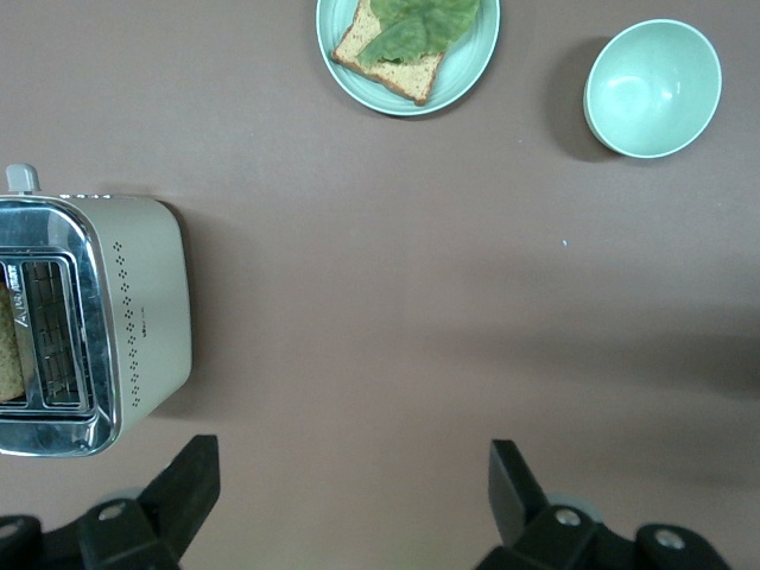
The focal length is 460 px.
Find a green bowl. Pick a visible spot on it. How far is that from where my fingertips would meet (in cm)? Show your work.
Where the fingertips would meet: pixel (354, 464), depth ≈ 16.4 cm
Green bowl: pixel (652, 88), depth ≈ 51.4 cm
Forward = object depth - fingertip depth = 51.4 - 16.4 = 35.0 cm
Right of the fingertips ≈ 31.3 cm
Down from the fingertips ≈ -28.9 cm
Distance = √(forward² + right² + down²) = √(35.0² + 31.3² + (-28.9)²) = 55.1 cm
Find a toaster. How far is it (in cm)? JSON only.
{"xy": [95, 323], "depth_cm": 41.9}
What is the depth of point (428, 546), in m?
0.65
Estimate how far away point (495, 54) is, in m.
0.52
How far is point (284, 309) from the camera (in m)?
0.59
